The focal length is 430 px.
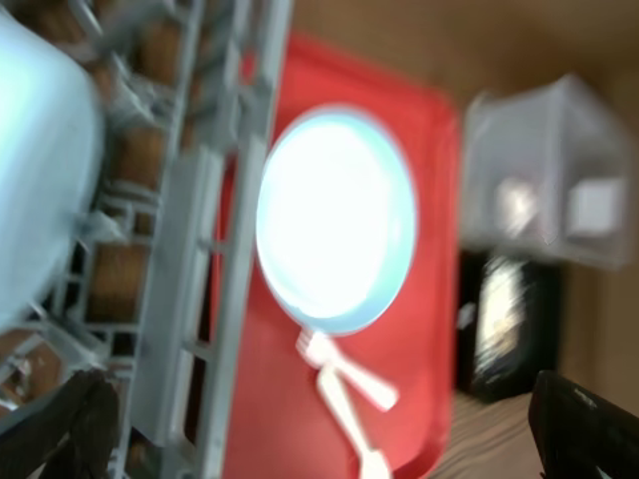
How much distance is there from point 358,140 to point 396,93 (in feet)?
0.247

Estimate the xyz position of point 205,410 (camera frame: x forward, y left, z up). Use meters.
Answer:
(0.198, 0.052, -0.078)

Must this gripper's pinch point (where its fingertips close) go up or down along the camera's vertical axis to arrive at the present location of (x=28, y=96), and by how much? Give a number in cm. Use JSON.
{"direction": "up", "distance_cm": 7.4}

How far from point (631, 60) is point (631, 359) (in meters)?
0.591

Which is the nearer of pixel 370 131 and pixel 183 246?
pixel 183 246

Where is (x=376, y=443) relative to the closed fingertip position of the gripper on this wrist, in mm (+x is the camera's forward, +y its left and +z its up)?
(326, -55, -166)

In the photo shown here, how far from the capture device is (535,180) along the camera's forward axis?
46.2 centimetres

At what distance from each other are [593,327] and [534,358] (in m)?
0.321

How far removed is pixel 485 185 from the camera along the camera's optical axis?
535 mm

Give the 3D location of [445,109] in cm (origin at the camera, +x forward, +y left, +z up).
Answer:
(46.2, -13.5, 13.9)

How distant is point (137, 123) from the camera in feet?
0.852

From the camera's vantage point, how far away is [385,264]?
1.340ft

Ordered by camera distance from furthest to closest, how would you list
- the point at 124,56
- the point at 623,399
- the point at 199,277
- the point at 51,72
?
1. the point at 623,399
2. the point at 124,56
3. the point at 199,277
4. the point at 51,72

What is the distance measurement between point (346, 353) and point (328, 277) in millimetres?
76

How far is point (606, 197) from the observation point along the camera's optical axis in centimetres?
66.7

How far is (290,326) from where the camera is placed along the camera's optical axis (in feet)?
1.137

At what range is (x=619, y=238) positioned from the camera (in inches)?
25.52

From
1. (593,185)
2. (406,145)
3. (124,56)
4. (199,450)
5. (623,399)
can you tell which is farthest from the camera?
(623,399)

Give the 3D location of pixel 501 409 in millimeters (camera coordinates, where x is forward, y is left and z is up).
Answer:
(604, -257, -240)

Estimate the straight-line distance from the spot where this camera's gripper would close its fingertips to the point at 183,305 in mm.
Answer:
152

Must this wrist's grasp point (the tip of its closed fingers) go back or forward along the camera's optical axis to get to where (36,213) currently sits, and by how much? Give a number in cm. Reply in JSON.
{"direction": "forward", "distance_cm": 4.9}

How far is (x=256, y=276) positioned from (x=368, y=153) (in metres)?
0.157

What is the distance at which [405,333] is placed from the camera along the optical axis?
44.7cm

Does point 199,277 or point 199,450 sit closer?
point 199,450

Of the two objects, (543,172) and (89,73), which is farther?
(543,172)

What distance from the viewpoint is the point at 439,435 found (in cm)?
47.9

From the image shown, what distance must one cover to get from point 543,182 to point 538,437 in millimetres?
417
